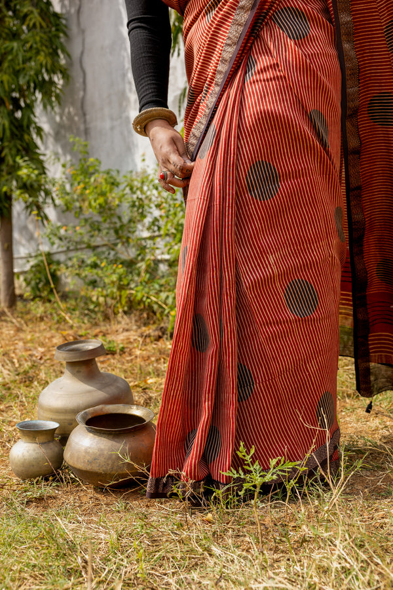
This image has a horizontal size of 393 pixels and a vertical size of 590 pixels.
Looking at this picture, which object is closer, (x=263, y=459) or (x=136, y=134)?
(x=263, y=459)

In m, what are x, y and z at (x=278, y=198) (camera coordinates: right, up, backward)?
(0.24, 0.28, -1.51)

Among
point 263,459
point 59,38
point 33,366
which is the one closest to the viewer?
point 263,459

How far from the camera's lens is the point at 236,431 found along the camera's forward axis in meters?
1.51

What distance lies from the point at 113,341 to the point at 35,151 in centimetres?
282

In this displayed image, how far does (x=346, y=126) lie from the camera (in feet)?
5.79

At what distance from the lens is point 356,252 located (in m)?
1.89

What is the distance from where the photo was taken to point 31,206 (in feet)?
18.0

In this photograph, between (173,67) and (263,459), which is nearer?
(263,459)

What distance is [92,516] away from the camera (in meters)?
1.55

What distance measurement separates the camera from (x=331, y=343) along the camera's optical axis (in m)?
1.60

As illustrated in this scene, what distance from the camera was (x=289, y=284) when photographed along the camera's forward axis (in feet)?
5.00

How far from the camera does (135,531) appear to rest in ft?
4.58

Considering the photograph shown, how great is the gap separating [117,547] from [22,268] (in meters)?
5.78

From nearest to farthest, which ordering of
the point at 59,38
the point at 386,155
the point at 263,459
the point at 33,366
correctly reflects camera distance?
the point at 263,459
the point at 386,155
the point at 33,366
the point at 59,38

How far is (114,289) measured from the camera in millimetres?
4590

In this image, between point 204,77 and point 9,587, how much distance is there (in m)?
1.51

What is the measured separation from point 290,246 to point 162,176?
1.60 ft

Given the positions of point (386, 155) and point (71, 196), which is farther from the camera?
point (71, 196)

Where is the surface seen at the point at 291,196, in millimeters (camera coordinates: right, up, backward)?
(283, 293, -1521)

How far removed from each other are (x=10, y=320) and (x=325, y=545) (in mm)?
4519

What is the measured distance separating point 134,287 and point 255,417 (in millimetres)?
3145

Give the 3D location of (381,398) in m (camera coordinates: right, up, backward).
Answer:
(0.88, -0.49, -2.43)
